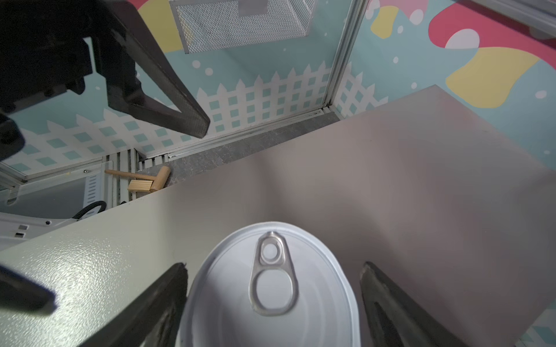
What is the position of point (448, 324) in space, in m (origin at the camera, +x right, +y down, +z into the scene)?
(0.121, 0.103, 0.134)

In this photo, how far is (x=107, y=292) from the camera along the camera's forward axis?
0.440ft

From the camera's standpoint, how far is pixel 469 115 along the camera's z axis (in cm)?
24.5

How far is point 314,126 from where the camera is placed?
71.2cm

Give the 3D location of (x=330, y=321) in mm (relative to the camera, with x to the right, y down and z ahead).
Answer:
(24, 63, 83)

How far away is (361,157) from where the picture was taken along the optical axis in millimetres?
205

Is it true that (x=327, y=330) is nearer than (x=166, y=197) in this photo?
Yes

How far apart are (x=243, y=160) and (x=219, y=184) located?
0.109 ft

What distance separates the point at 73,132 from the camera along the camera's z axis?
20.27 inches

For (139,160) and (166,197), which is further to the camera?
(139,160)

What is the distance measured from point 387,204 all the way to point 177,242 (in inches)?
7.23

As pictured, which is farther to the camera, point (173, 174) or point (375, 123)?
point (173, 174)

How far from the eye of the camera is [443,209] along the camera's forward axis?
0.586ft

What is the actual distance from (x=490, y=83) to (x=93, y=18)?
57.8 cm

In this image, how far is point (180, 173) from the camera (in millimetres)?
629

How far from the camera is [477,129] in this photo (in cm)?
23.3

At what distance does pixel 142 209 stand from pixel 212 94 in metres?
0.494
